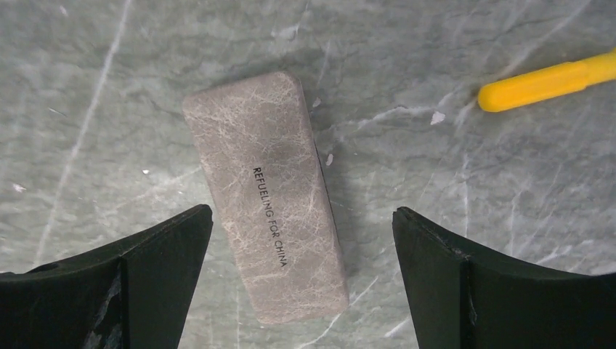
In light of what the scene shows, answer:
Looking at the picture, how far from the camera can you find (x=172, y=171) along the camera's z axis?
0.723 feet

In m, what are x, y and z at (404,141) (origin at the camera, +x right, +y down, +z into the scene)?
(0.060, -0.021, 0.209)

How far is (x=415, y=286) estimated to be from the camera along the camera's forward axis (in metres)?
0.116

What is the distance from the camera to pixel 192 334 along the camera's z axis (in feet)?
0.864

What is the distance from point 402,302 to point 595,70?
0.197m

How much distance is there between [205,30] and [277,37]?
4.4cm

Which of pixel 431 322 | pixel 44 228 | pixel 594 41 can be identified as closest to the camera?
pixel 431 322

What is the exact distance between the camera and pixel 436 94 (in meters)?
0.199

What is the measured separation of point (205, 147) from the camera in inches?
7.03

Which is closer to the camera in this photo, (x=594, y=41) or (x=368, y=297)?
(x=594, y=41)

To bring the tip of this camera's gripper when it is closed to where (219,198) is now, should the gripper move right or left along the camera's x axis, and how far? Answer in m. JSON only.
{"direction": "left", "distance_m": 0.051}

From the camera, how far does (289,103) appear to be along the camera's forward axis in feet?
0.557

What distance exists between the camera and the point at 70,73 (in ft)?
0.664

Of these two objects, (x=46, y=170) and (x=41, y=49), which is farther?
(x=46, y=170)

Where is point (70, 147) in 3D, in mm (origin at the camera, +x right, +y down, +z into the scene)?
(-170, -18, 217)

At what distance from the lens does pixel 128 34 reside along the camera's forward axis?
19.4cm

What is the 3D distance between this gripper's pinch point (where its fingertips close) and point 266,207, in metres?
0.045

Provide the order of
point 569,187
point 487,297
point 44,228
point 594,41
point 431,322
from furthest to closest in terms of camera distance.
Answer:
point 44,228 → point 569,187 → point 594,41 → point 431,322 → point 487,297

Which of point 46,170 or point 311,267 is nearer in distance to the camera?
point 311,267

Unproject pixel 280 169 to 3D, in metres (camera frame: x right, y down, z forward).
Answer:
(-0.019, -0.002, 0.181)

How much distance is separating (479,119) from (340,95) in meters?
0.092

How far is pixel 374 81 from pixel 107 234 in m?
0.224

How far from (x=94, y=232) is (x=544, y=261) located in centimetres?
33.9

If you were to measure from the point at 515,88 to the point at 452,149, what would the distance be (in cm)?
5.0

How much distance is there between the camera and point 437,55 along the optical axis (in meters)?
0.192

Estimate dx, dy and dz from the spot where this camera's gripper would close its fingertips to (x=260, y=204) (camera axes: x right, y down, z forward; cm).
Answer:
(-2.6, 0.0, 3.9)

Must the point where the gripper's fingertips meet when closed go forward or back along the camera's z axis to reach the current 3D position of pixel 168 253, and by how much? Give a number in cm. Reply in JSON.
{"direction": "back", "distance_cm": 4.4}
